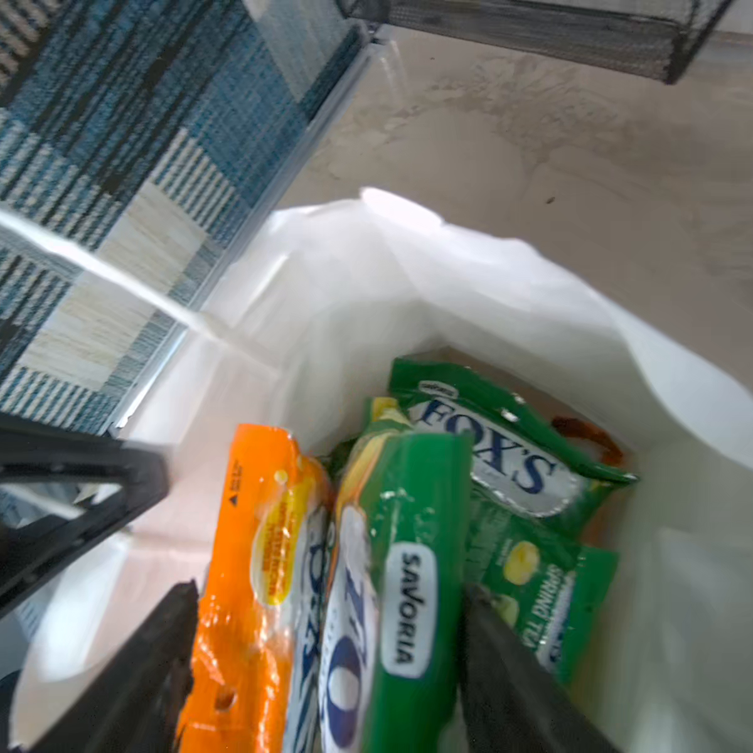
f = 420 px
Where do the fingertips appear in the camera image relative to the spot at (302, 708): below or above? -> Above
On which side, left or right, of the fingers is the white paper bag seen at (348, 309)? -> Right
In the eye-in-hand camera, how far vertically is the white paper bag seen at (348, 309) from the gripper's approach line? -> Up 2.7 cm
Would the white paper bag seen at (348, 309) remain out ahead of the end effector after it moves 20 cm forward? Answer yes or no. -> No
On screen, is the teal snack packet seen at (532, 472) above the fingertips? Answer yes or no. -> Yes
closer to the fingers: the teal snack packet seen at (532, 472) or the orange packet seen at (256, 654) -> The orange packet
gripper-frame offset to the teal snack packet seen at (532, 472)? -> Right 10.1 cm, down 4.5 cm, forward 10.3 cm
